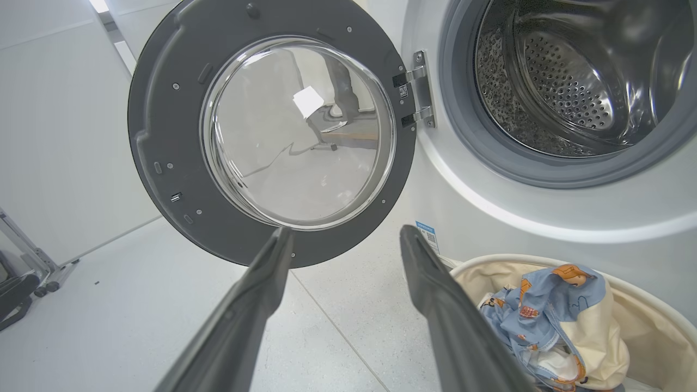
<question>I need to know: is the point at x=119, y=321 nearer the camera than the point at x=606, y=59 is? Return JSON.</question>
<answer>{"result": false}</answer>
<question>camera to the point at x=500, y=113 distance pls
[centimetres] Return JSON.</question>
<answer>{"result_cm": 53.4}</answer>
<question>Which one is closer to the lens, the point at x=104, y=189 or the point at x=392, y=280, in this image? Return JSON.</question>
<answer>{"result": "point at x=392, y=280"}</answer>
